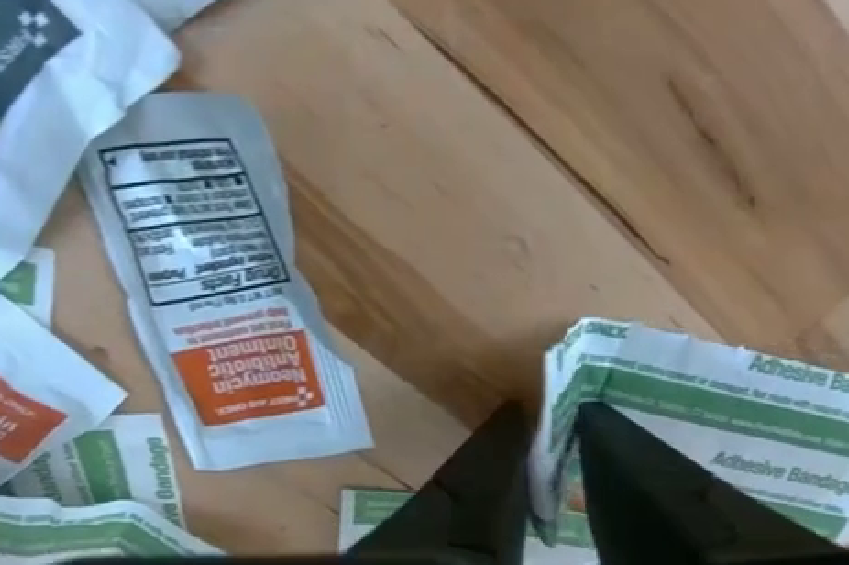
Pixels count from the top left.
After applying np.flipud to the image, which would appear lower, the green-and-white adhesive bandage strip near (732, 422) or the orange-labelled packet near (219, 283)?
The orange-labelled packet

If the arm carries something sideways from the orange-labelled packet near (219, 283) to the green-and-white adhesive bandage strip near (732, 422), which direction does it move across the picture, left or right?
Right

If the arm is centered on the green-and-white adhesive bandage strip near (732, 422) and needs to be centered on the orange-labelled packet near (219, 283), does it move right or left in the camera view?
Left

